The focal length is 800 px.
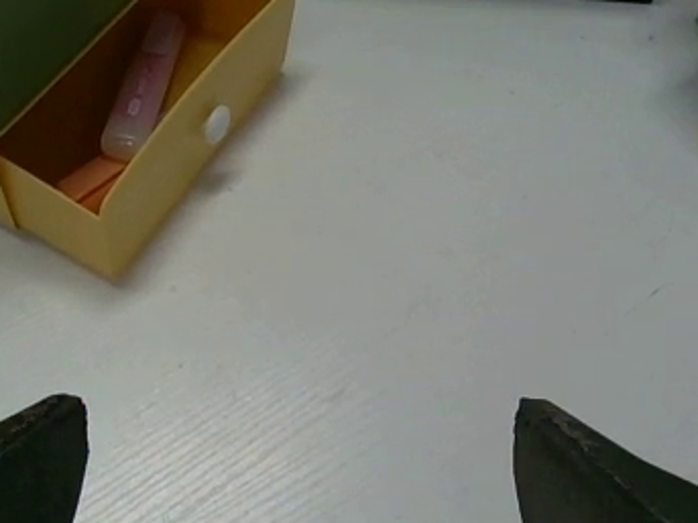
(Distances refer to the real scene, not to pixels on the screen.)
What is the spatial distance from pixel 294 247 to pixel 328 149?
72 mm

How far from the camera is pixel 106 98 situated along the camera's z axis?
461mm

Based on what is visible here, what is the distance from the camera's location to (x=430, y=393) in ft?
1.350

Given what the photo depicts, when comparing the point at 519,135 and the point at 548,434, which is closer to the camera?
the point at 548,434

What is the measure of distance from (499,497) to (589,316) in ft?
0.402

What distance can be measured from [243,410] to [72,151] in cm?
17.3

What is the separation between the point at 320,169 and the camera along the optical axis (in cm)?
47.3

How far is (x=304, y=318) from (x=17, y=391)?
147 mm

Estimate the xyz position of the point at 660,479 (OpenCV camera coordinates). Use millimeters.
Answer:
(39, 27, 100)

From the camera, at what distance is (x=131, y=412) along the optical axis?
379mm

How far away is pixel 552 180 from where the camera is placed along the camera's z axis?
0.499 m

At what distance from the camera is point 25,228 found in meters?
0.411

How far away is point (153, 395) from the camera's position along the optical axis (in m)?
0.385

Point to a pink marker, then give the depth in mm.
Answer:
(141, 88), 439 mm

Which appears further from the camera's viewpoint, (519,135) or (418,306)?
(519,135)

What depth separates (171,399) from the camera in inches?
15.18

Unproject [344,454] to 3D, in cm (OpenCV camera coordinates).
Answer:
(-0.2, 9.5, 38.7)
